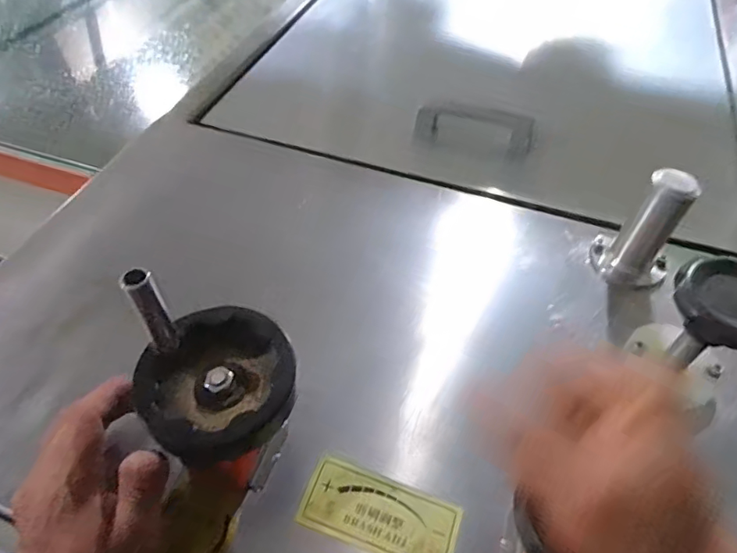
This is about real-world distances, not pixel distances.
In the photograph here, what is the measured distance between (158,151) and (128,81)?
28.1 centimetres

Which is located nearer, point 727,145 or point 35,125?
point 727,145

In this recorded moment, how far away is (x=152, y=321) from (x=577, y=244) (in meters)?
0.421

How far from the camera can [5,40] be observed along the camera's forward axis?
87.3 cm

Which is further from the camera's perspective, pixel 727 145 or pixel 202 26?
pixel 202 26

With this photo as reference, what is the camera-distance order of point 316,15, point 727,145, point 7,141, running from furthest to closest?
point 316,15 → point 7,141 → point 727,145

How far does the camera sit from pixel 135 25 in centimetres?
118.7

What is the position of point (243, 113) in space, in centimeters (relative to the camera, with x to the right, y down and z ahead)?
(-16.9, -21.9, 68.3)

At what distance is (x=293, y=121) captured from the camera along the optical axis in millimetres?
702

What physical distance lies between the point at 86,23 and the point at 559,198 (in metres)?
0.976

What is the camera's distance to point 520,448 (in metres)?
0.203

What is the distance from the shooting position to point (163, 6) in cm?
123.8

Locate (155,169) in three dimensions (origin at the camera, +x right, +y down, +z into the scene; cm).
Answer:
(-26.7, -13.5, 63.8)

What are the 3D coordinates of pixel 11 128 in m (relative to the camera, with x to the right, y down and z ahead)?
(-0.523, -0.216, 0.743)

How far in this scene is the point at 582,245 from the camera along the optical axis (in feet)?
1.733

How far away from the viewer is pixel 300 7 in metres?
0.871

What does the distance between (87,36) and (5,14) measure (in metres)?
0.139

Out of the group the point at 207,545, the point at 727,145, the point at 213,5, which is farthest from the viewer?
the point at 213,5

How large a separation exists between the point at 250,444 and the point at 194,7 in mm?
1455

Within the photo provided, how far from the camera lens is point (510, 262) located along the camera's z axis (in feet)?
1.959

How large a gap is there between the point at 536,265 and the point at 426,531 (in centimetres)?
32.5

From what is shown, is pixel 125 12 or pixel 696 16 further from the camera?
pixel 125 12

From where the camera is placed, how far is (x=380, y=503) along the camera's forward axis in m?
0.359
